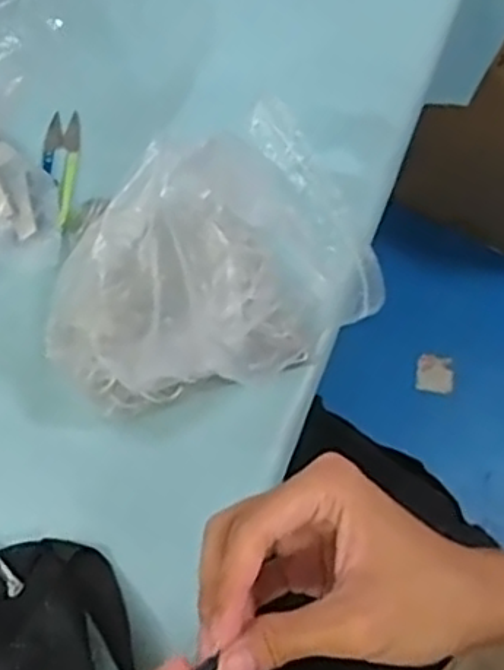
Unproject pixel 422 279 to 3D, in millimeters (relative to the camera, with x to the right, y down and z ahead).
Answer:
(295, -98, 1456)

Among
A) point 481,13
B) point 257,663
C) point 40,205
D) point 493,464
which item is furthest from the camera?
point 493,464

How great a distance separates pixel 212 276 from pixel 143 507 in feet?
0.531

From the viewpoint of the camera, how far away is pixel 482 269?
1.478 m

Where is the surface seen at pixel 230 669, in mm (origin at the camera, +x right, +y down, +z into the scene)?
(-9, 135, 352)

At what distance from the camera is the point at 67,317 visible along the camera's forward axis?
55.2 centimetres

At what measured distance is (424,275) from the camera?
1.459 metres

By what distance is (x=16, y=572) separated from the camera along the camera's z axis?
0.510m

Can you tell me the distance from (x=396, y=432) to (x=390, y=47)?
2.397 feet

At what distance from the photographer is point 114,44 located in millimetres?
726

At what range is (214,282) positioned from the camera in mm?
491

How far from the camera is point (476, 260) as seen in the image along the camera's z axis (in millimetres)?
1482

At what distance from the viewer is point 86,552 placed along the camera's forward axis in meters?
0.529

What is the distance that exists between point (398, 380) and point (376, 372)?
40 mm

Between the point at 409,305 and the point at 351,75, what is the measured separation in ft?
2.366

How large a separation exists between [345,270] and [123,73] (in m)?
0.292

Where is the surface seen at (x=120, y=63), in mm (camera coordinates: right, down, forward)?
(-118, -243, 723)

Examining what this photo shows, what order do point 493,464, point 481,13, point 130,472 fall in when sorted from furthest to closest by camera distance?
point 493,464
point 481,13
point 130,472

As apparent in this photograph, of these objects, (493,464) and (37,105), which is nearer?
(37,105)

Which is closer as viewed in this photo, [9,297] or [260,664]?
[260,664]

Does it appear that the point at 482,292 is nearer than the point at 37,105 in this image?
No

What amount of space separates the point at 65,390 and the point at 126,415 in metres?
0.048

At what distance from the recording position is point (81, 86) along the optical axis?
700mm
